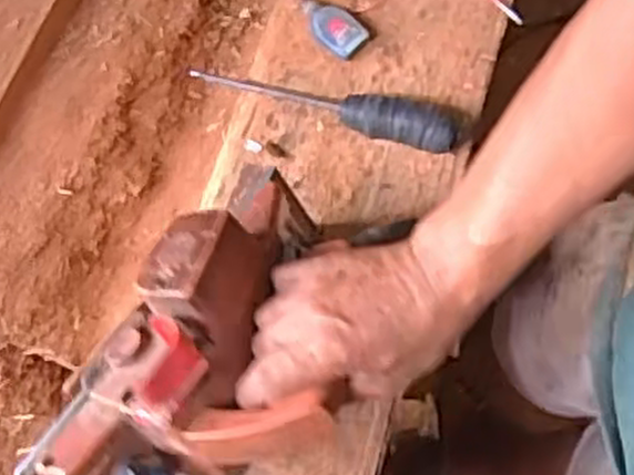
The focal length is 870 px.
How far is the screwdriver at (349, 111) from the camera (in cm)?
75.2
